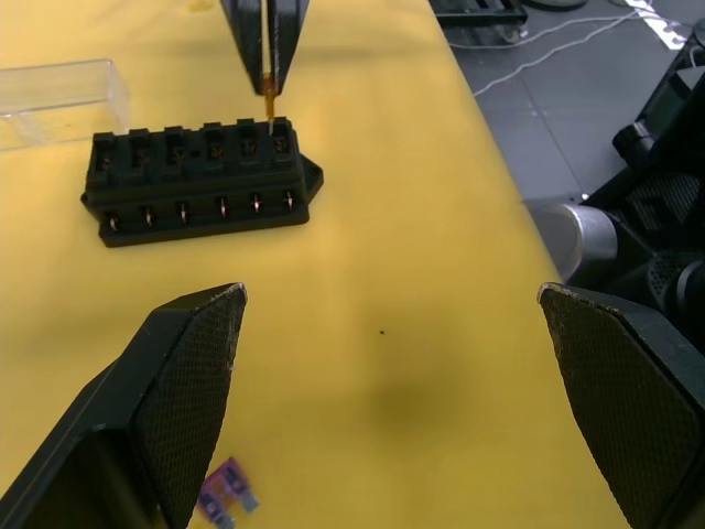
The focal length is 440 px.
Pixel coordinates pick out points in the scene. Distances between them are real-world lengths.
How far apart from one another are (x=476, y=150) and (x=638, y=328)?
184 millimetres

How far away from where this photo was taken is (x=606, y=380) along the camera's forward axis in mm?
76

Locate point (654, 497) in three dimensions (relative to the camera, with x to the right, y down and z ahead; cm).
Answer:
(4.6, 3.5, 6.4)

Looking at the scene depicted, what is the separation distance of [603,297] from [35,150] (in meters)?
0.265

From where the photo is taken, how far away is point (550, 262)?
0.656 feet

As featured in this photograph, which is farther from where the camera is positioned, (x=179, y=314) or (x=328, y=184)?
(x=328, y=184)

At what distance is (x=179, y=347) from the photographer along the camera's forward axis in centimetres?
6.7

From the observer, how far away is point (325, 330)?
176mm

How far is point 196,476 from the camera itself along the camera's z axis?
72 mm

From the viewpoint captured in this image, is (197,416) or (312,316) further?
(312,316)

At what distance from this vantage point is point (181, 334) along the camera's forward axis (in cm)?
6.8

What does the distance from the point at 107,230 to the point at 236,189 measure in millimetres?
58

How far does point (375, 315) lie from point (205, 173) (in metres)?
0.092

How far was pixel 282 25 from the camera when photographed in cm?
15.4

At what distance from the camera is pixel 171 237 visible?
19.2cm

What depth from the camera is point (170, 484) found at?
64 mm

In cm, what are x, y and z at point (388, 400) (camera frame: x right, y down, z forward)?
(1.4, 5.0, 16.0)

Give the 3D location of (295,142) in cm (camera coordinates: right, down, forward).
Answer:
(-2.4, -5.5, 19.7)

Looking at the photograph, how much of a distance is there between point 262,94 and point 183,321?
11.7 cm

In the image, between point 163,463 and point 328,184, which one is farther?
point 328,184

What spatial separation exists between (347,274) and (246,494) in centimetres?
9.3
